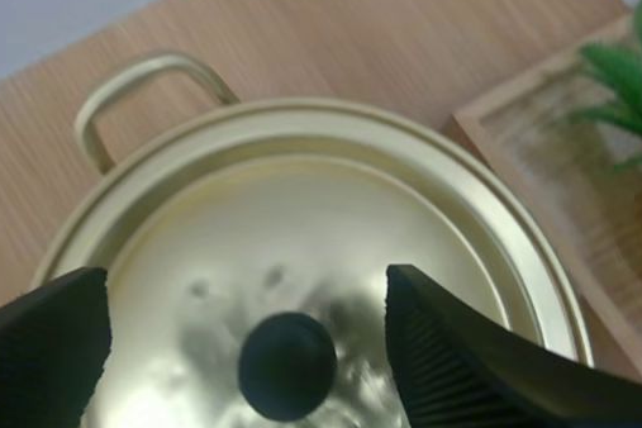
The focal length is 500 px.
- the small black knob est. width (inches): 1.0
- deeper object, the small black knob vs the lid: lid
